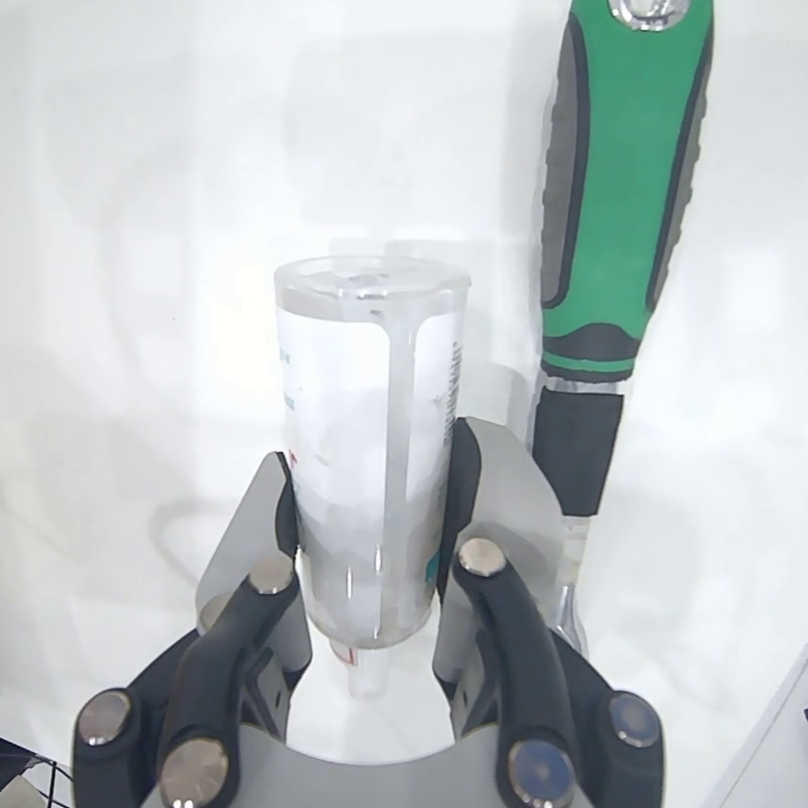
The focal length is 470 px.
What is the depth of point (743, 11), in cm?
9.0
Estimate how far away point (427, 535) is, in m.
0.108
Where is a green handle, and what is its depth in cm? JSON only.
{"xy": [629, 105], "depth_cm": 8.3}
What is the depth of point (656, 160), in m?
0.086
